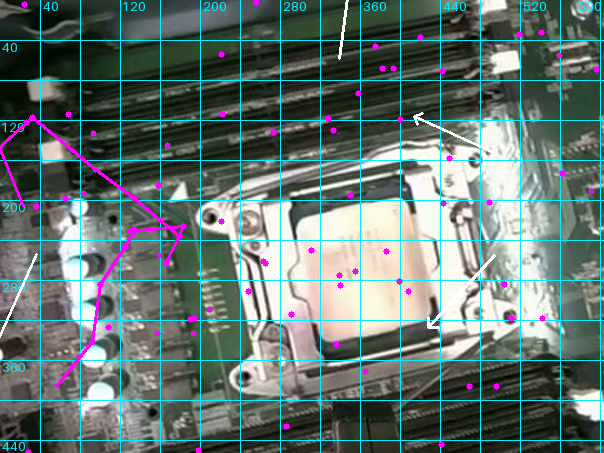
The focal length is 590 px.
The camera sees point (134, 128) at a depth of 0.20 m.
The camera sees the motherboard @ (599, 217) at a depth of 0.21 m.
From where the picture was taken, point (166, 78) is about 0.20 m away.
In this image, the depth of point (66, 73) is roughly 0.20 m.
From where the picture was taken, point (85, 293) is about 0.20 m away.
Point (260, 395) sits 0.20 m from the camera.
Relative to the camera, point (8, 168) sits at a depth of 0.20 m.
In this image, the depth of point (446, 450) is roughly 0.20 m.
